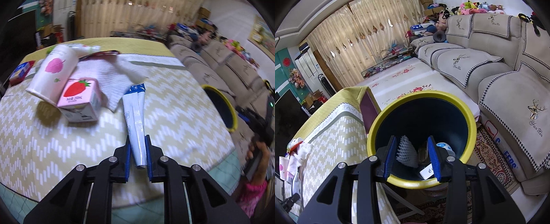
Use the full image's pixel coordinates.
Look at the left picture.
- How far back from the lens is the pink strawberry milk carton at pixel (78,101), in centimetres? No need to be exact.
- About 10 cm
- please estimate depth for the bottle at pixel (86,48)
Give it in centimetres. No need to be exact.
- About 20 cm
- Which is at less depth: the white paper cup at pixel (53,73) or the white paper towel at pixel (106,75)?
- The white paper cup
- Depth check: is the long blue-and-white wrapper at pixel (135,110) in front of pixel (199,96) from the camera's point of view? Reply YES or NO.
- YES
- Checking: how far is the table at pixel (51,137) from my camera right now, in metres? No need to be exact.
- About 0.11 m
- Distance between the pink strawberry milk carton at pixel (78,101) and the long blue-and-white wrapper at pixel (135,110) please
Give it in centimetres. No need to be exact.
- About 7 cm
